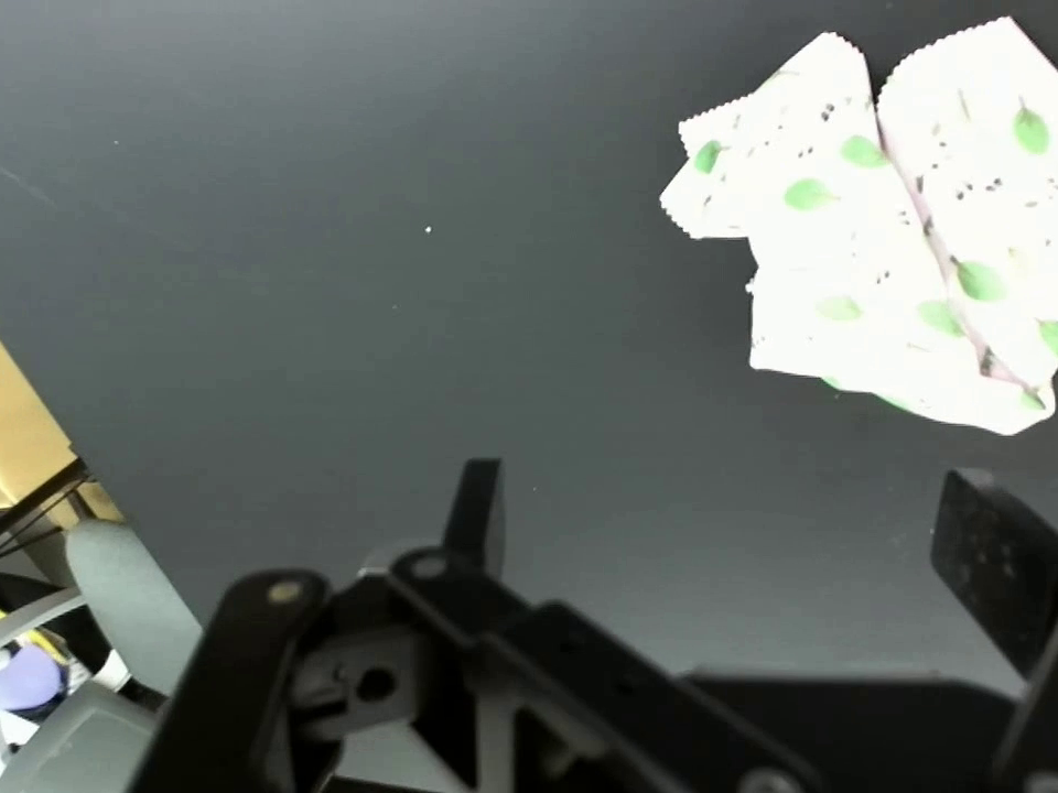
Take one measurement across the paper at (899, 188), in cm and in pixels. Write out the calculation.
Physical size ≈ 15.6 cm
Endpoints: (809, 45), (1044, 417)
Size in the image = √((1044 − 809)² + (417 − 45)²) = 440 px
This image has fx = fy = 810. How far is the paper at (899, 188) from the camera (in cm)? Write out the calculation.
Distance = focal length × physical size / size in the image = 810 × 15.6 / 440 = 28.7 cm
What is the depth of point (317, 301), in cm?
44.5
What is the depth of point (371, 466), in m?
0.505
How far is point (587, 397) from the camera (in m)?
0.421
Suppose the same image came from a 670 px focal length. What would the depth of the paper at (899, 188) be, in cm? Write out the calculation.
Distance = focal length × physical size / size in the image = 670 × 15.6 / 440 = 23.8 cm
